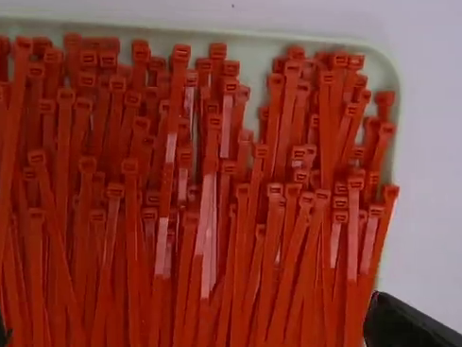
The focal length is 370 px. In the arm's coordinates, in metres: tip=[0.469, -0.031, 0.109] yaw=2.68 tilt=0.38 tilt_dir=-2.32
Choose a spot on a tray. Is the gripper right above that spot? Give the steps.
Tray: at (255, 41)
Spot straight below the gripper: (161, 223)
Offset right in the picture ≈ 0.056 m
Offset up in the picture ≈ 0.103 m
Picture right, in the arm's axes = (cos(yaw), sin(yaw)) = (cos(2.68), sin(2.68)) = (-0.895, 0.445)
Picture up, in the arm's axes = (-sin(yaw), cos(yaw)) = (-0.445, -0.895)
Move = offset right × picture right + offset up × picture up = 0.056 × (-0.895, 0.445) + 0.103 × (-0.445, -0.895) = (-0.096, -0.067) m
Goal = tip + move = (0.469, -0.031) + (-0.096, -0.067) = (0.373, -0.098) m
Distance to move = √((-0.096)² + (-0.067)²) = 0.117 m
Lined up (within 0.02 m)? 0.117 ≥ 0.02, so no
